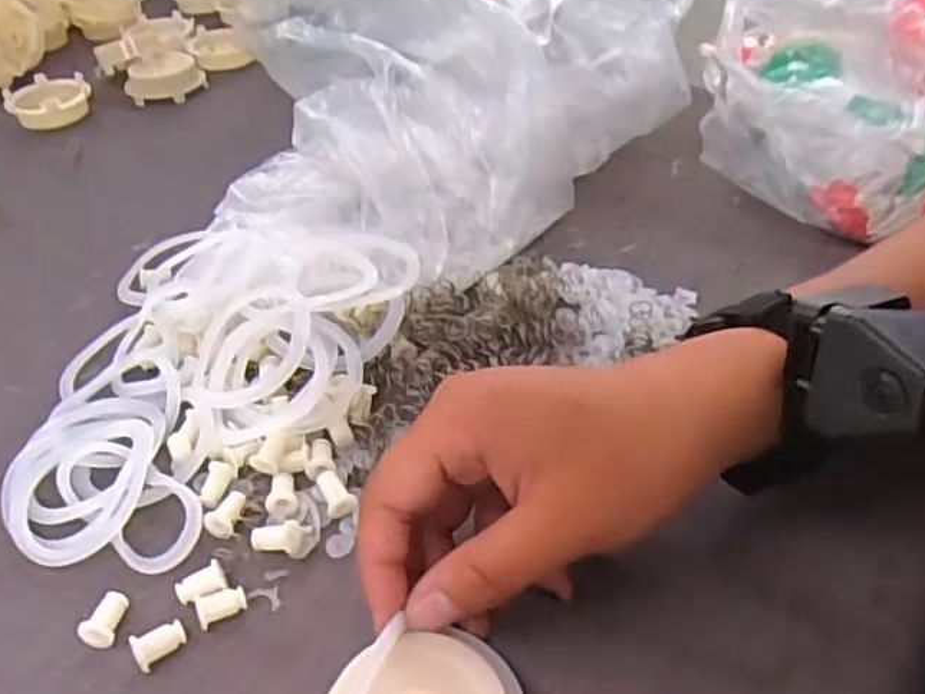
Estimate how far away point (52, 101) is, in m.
0.586
